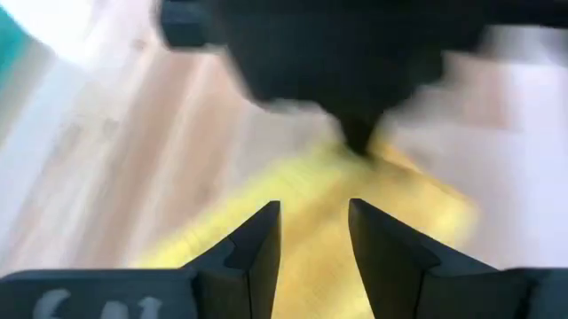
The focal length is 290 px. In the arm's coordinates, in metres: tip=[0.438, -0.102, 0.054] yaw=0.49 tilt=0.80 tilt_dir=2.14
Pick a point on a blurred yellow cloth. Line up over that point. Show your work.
Blurred yellow cloth: pixel (302, 204)
Spot straight below the gripper: (313, 242)
Gap right in the image ≈ -0.006 m
Gap up in the image ≈ 0.023 m
Image right, in the arm's axes = (cos(yaw), sin(yaw)) = (cos(0.49), sin(0.49)) = (0.882, 0.471)
Image up, in the arm's axes = (-sin(yaw), cos(yaw)) = (-0.471, 0.882)
Move = gap right * image right + gap up * image up = -0.006 * (0.882, 0.471) + 0.023 * (-0.471, 0.882) = (-0.016, 0.017) m
Goal = tip + move = (0.438, -0.102) + (-0.016, 0.017) = (0.422, -0.085) m
Distance to move = sqrt((-0.016)^2 + 0.017^2) = 0.023 m
Lined up before moving (within 0.02 m)? 0.023 >= 0.02, so no
